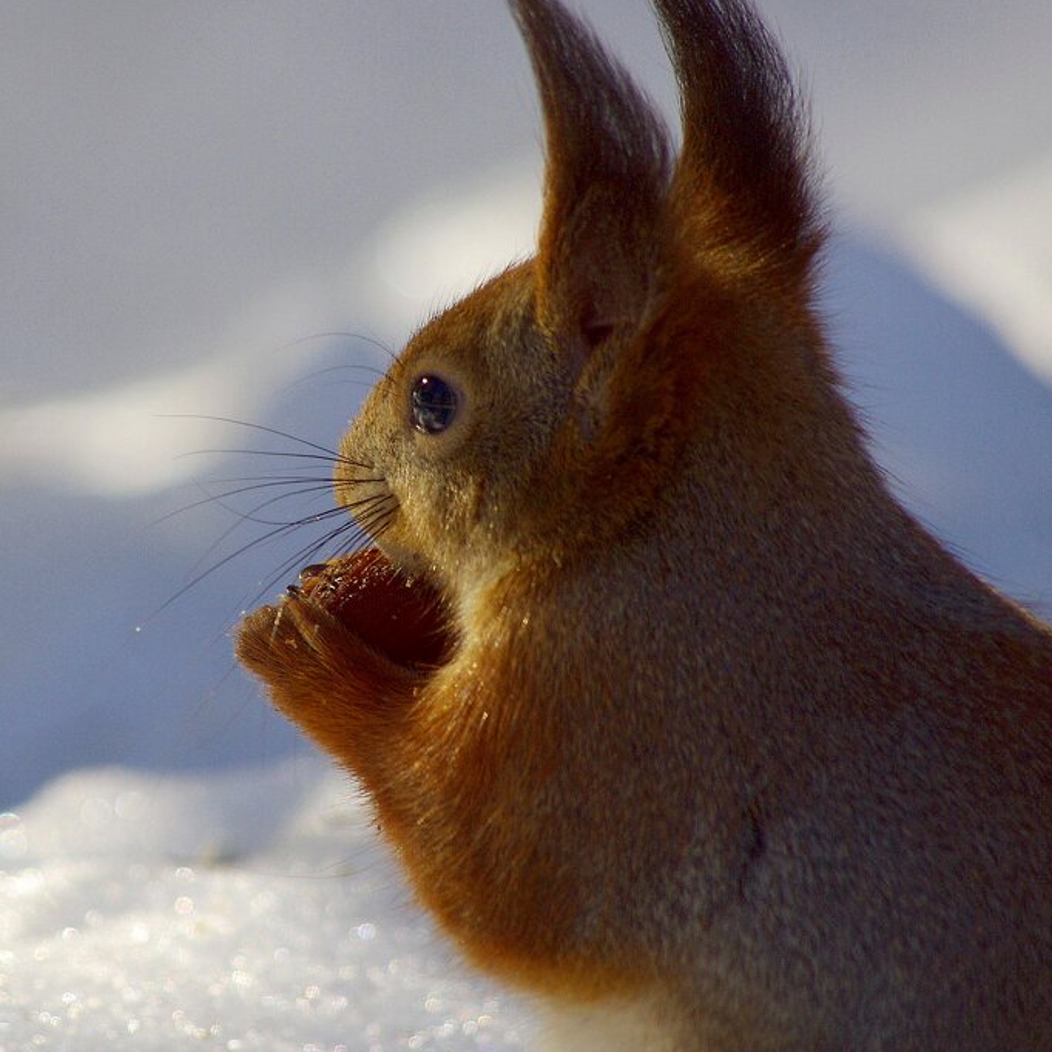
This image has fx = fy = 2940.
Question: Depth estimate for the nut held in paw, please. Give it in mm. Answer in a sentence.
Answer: Seen from the camera, the nut held in paw lies at a depth of 408 millimetres.

